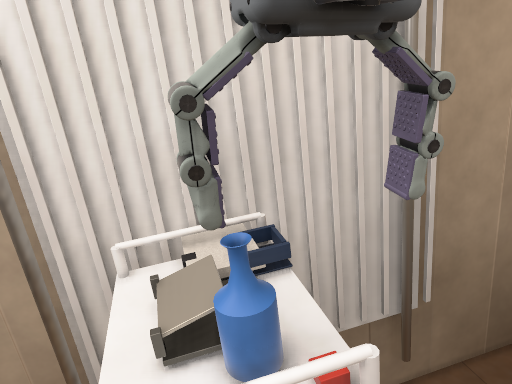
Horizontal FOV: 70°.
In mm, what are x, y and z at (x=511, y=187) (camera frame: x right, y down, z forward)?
(1023, -18, 1468)

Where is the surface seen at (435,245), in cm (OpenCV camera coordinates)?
(70.9, 21.1, 144.9)

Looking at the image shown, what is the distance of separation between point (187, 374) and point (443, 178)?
3.809 ft

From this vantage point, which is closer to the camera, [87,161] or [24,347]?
[87,161]

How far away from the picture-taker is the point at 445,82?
7.47 inches

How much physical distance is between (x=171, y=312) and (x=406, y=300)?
3.244ft

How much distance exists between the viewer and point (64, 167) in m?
0.933

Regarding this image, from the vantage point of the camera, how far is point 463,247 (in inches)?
58.78

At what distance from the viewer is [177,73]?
3.084 feet

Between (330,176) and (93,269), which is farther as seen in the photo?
(330,176)

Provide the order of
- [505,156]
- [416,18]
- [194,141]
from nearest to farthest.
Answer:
1. [194,141]
2. [416,18]
3. [505,156]

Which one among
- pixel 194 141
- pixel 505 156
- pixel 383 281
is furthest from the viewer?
pixel 505 156

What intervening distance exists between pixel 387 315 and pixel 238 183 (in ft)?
2.627

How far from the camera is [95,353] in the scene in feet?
3.562

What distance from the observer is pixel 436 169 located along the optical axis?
134.2 centimetres

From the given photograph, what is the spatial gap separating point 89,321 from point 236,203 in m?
0.550

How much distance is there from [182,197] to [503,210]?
1.300 meters

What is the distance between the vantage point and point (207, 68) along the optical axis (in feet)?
0.536

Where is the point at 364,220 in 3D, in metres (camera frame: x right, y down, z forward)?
(0.357, 0.094, 1.207)

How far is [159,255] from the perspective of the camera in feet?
3.512

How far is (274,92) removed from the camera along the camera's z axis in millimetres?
1022

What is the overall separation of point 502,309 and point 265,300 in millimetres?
1619

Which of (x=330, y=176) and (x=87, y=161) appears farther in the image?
(x=330, y=176)
